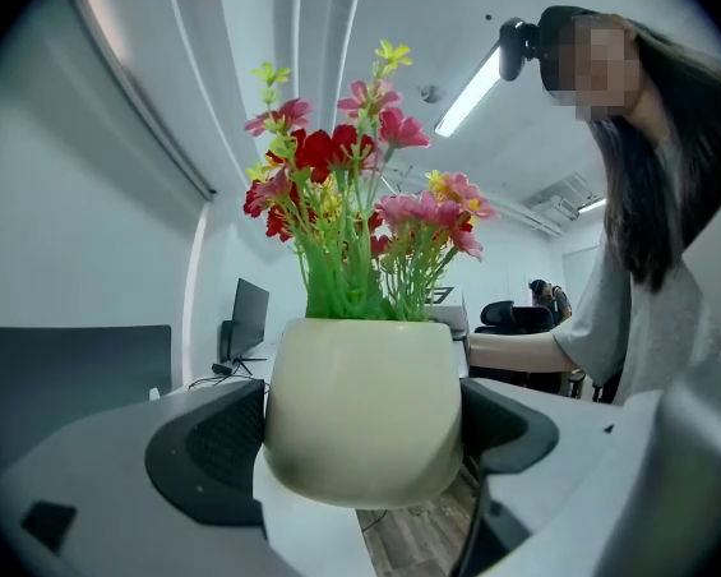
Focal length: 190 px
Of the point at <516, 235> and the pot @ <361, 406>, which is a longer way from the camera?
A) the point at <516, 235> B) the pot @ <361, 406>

A)

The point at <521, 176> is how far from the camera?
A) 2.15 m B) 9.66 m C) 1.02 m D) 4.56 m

A)

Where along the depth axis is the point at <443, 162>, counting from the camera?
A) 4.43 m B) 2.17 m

B)

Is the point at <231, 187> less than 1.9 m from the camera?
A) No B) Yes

B)

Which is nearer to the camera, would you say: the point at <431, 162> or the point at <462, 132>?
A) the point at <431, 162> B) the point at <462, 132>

B)

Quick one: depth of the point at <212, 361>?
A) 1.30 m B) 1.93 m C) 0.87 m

C)

